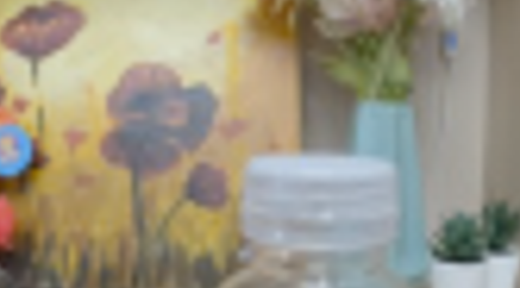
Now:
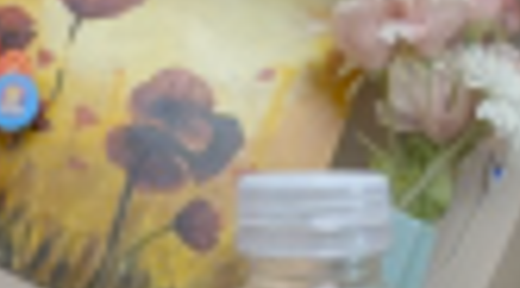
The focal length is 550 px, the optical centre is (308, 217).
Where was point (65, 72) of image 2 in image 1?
[43, 107]
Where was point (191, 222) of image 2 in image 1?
[199, 186]
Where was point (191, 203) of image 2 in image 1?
[193, 171]
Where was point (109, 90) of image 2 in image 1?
[87, 107]
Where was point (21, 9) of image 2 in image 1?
out of view
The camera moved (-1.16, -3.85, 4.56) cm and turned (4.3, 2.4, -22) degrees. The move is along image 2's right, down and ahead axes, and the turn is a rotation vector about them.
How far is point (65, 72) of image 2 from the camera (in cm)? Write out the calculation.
Match in image 1: (43, 107)
Lens distortion: too large to triangulate
Depth ≈ 49.1 cm
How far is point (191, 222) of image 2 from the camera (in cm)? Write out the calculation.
Match in image 1: (199, 186)
Lens distortion: small
Corrected for the turn = (199, 186) rotated by (-4.3, -2.4, 22) degrees = (188, 183)
Shift in y = 183 − 222 = -39 px
Pixels from centre = 183 − 217 = -34 px
Depth = (focal length × move down − pixels from centre × move ahead) / shift = (550 × (-3.85) − (-34) × 4.56) / (-39) = (-2117.5 − (-155.04)) / (-39) = -1962.46 / (-39) = 50.3 cm
